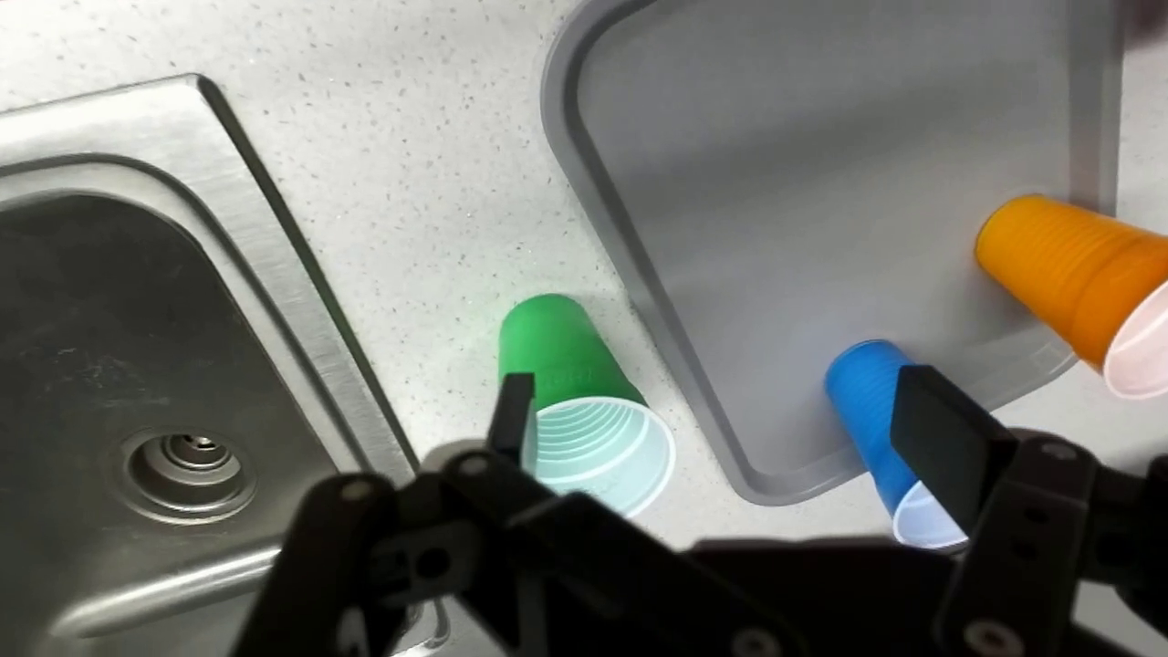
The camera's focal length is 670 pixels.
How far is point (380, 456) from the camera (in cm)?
43.4
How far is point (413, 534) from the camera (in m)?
0.104
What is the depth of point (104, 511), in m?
0.580
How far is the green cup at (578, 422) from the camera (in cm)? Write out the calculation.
Physical size ≈ 13.1 cm
Edges: (505, 319), (640, 510)
Apparent size = √((640 − 505)² + (510 − 319)²) = 234 px
Depth = focal length × physical size / apparent size = 670 × 13.1 / 234 = 37.5 cm
